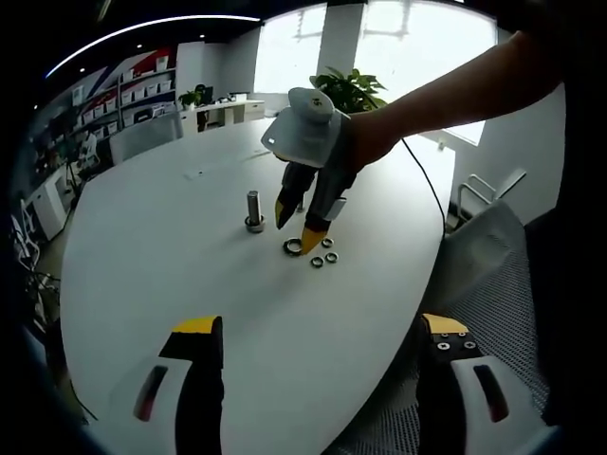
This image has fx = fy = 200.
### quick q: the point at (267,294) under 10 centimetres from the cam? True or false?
False.

